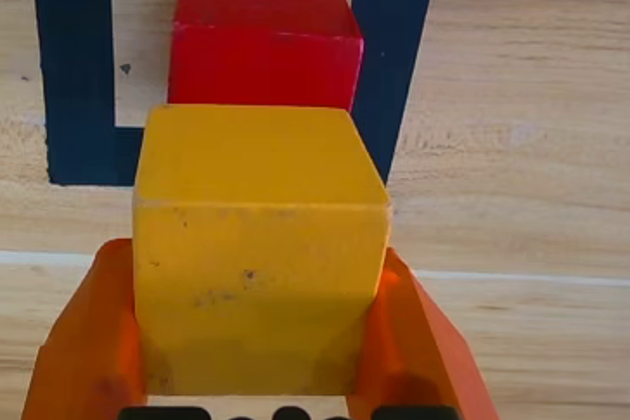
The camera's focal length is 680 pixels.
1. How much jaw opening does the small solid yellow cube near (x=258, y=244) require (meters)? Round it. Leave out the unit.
0.04
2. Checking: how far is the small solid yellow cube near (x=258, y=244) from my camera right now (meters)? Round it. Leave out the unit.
0.11
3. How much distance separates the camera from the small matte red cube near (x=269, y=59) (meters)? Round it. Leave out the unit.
0.14
